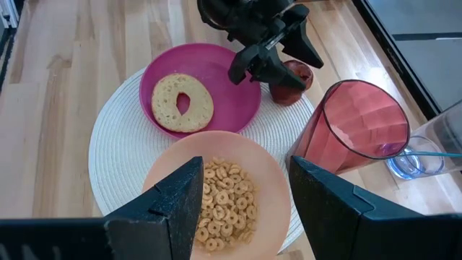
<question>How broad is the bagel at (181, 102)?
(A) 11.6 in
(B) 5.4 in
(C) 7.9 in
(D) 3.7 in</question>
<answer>D</answer>
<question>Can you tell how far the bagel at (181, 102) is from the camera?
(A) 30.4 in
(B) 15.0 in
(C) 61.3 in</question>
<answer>B</answer>
